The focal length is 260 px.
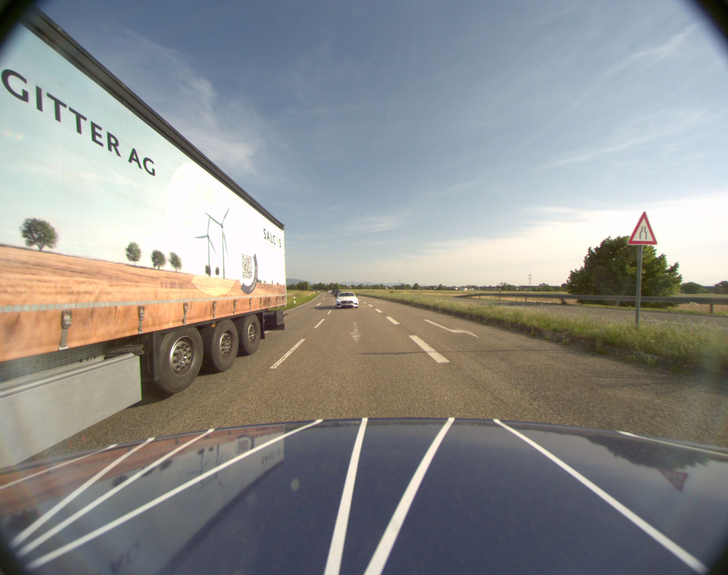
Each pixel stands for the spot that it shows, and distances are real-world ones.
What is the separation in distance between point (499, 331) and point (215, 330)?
8.73 metres

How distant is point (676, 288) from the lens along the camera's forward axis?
18514 millimetres

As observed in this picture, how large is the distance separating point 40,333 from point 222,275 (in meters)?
2.99

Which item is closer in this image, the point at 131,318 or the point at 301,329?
the point at 131,318

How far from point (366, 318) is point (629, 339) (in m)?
10.6

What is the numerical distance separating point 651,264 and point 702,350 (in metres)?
20.3

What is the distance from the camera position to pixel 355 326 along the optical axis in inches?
451

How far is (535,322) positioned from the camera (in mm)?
8804

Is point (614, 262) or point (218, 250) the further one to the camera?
point (614, 262)

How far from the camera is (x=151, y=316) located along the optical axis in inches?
127

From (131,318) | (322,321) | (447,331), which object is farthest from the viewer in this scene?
(322,321)

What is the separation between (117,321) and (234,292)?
2.70 meters

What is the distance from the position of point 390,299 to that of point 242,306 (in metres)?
28.8

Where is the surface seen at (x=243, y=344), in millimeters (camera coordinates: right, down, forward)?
(-2852, 1266, 5965)

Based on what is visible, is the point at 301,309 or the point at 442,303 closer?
the point at 442,303

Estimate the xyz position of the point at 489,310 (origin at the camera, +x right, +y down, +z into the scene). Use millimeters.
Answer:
(6039, 952, 12409)

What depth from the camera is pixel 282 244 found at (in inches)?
362

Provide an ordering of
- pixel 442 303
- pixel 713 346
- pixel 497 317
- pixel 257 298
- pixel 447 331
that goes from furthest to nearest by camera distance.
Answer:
pixel 442 303 → pixel 497 317 → pixel 447 331 → pixel 257 298 → pixel 713 346

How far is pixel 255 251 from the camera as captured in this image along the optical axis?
6.66 meters

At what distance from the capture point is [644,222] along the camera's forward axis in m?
5.61

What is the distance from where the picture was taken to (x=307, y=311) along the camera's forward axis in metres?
20.5

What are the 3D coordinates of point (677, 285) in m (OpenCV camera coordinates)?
(22.60, -0.37, 18.54)

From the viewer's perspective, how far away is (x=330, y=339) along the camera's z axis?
876 cm
